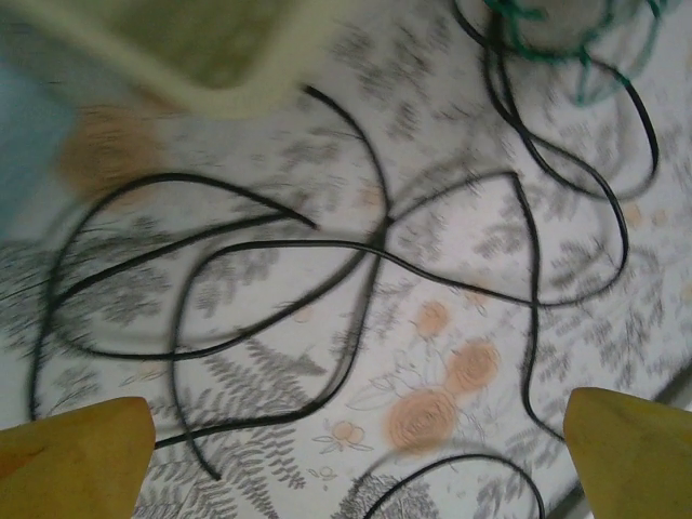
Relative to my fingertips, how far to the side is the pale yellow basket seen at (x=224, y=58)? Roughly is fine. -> Looks like 3 centimeters left.
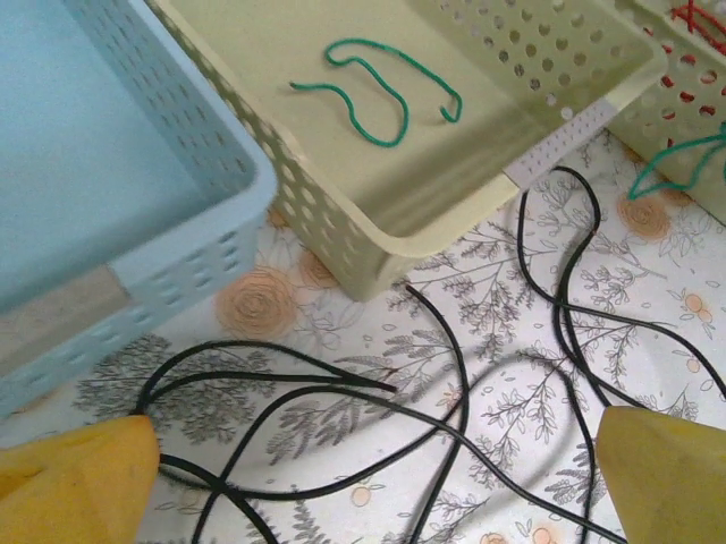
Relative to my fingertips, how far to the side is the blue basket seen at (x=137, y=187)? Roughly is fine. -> Looks like 13 centimeters left.
